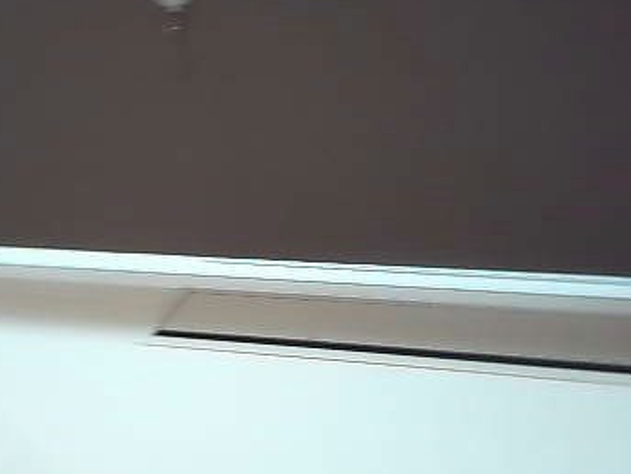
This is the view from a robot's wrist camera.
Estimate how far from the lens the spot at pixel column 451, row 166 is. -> 670 millimetres
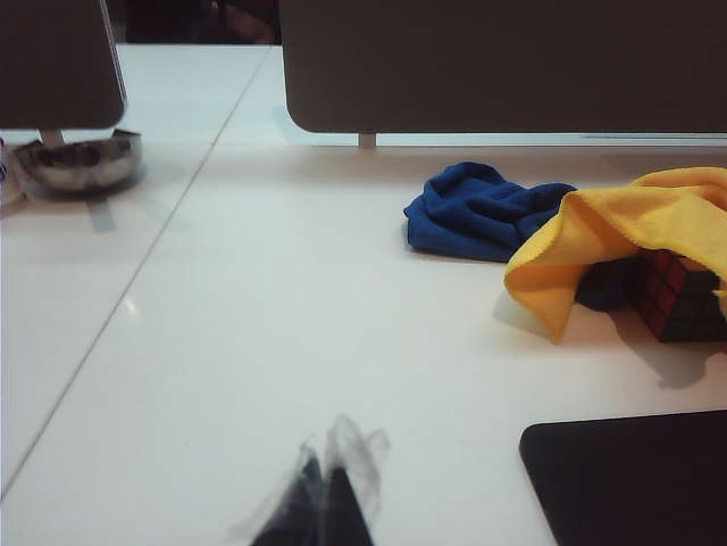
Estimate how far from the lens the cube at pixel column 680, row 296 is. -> 337 millimetres
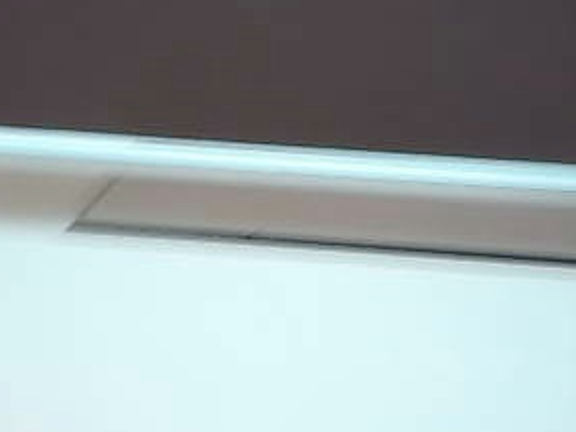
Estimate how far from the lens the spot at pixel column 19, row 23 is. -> 691 millimetres
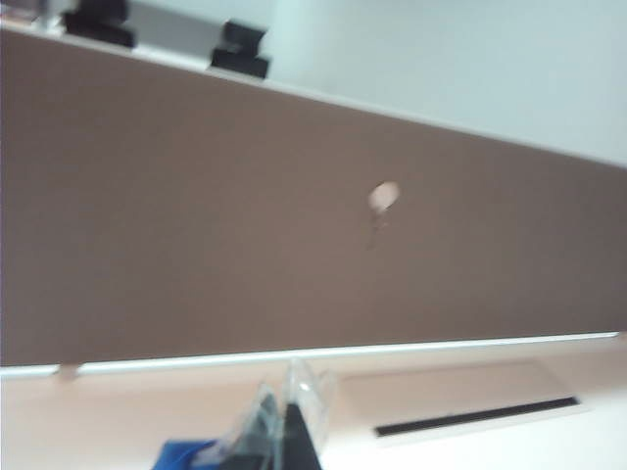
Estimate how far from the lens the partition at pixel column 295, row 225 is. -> 481 millimetres
